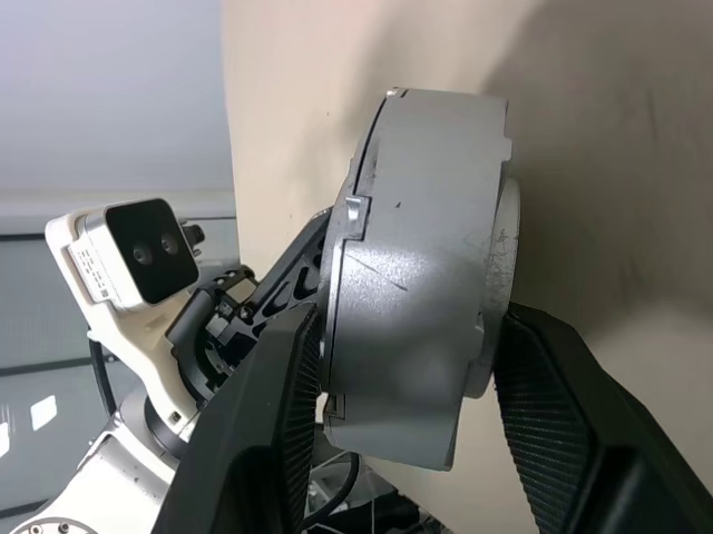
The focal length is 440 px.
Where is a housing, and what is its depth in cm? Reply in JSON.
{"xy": [418, 277], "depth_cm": 8.1}
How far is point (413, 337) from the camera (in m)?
0.08
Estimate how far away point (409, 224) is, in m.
0.08
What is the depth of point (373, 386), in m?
0.09
